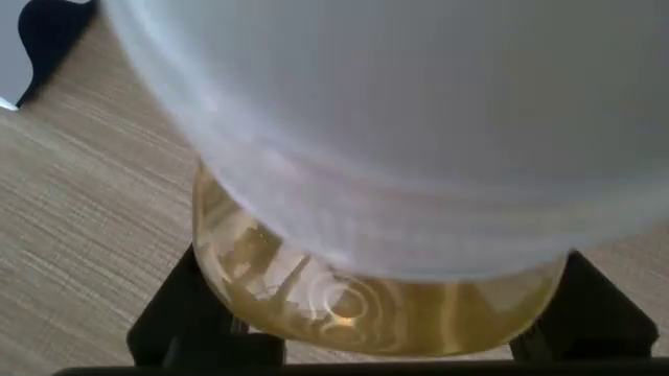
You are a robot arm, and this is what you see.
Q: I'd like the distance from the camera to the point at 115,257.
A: 19.1 cm
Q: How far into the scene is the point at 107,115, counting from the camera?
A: 21.9 cm
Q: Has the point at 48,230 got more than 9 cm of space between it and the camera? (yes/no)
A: yes
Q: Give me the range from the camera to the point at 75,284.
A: 18.7 cm
